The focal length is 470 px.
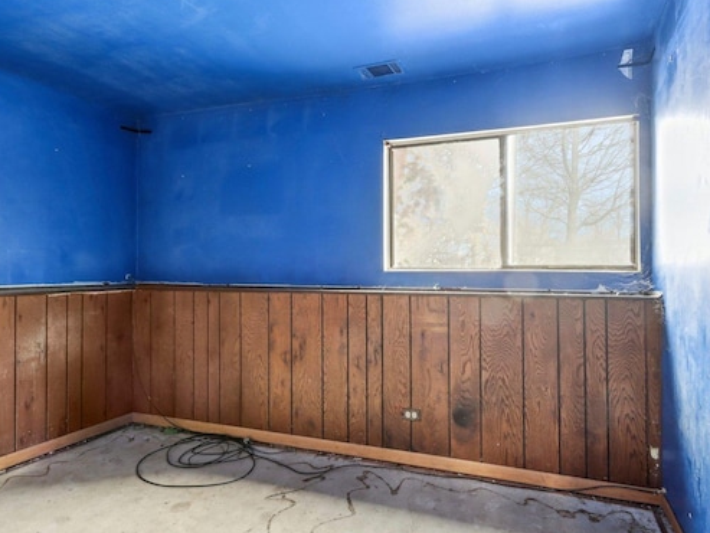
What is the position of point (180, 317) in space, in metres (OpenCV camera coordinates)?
(-1.27, 0.37, 3.52)

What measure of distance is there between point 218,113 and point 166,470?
2.48 m

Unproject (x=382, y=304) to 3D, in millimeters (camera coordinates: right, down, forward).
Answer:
(174, 234, 2855)

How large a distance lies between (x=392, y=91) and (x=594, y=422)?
2299 mm

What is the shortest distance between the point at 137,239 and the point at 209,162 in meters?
0.90

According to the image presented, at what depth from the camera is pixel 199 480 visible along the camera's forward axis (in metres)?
2.66

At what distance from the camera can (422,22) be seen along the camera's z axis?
7.46ft

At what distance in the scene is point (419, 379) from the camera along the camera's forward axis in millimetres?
2754

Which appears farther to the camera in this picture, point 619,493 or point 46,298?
point 46,298

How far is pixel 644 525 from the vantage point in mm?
2054

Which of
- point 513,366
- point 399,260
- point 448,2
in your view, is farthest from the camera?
point 399,260

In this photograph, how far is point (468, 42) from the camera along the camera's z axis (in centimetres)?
245

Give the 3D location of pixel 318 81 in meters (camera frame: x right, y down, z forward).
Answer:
(-0.22, -1.19, 3.04)

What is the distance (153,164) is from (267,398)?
2072 mm

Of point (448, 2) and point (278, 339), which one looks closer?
point (448, 2)

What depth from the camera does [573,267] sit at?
8.44ft

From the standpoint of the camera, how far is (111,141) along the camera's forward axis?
3.69 m

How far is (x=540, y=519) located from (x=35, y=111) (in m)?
3.81

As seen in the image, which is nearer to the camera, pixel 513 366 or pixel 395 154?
pixel 513 366

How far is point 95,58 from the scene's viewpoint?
2815 mm

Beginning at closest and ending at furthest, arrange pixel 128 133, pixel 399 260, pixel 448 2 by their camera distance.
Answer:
pixel 448 2, pixel 399 260, pixel 128 133

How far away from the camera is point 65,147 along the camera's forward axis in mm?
3362

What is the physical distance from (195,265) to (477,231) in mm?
2151
